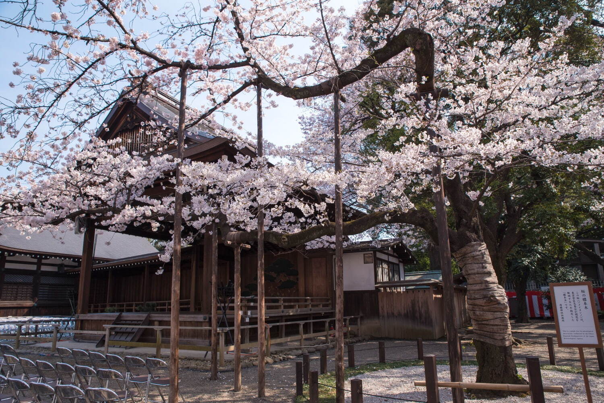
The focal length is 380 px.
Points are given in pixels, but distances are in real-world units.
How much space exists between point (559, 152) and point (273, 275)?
12.0 meters

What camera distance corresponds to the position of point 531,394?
372 cm

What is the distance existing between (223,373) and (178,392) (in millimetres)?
1798

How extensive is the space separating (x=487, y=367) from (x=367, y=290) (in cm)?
975

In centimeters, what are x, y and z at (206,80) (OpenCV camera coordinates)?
(-192, -243, 764)

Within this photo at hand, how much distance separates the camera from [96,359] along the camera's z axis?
6.79m

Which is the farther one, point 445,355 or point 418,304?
point 418,304

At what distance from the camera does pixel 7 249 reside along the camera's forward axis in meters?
17.6

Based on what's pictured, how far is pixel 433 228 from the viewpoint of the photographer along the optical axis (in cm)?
687

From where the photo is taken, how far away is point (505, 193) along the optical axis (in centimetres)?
1173

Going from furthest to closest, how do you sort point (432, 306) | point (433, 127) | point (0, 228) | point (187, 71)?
point (432, 306) → point (0, 228) → point (187, 71) → point (433, 127)

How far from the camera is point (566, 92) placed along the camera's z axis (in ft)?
27.7

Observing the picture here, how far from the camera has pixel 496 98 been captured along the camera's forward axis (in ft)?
25.5

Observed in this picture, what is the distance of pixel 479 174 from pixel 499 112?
332 cm

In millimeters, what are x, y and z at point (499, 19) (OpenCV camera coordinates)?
(6121, -5628, 11797)

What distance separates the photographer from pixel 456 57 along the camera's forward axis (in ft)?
30.2

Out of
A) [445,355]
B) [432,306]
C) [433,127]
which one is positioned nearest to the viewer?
[433,127]

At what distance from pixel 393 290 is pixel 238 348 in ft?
43.0

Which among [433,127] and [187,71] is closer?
[433,127]

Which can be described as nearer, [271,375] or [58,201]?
[271,375]

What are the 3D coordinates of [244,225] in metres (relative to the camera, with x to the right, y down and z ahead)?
(-1.46, 0.62, 9.72)

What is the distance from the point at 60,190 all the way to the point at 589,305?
12964 millimetres

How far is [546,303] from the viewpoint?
22594mm
